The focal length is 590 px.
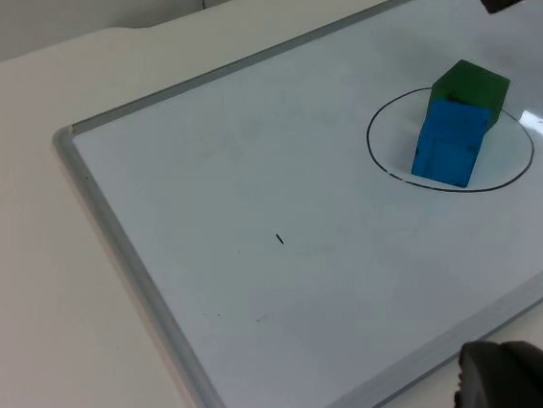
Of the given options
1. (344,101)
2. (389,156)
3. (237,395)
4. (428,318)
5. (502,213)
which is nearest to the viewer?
(237,395)

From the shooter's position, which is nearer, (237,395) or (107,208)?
(237,395)

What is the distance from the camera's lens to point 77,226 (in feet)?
1.656

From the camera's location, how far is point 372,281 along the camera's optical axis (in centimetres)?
45.2

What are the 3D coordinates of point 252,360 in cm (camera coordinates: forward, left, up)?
(41.2, 1.3, -11.0)

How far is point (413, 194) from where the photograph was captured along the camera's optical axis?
51.0 cm

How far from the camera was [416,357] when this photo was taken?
40.8 cm

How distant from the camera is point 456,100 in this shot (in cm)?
51.8

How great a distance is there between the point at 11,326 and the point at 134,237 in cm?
11.5

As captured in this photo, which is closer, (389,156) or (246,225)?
(246,225)

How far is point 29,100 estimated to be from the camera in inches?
24.72

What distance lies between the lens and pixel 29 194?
21.00 inches

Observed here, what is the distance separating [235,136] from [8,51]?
311 mm

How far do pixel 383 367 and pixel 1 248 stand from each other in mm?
323

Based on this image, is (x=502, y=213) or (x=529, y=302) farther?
(x=502, y=213)

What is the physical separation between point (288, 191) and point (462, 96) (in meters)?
0.171

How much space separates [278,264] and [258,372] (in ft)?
0.305

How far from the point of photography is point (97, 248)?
0.487 m

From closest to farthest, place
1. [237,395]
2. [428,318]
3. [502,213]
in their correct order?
[237,395]
[428,318]
[502,213]

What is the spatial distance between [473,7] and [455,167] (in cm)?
29.9

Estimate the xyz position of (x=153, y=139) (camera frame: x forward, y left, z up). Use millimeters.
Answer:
(576, 115, 63)

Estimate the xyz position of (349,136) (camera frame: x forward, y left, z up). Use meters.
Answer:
(0.564, -0.075, 0.064)

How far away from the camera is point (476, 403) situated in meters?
0.106
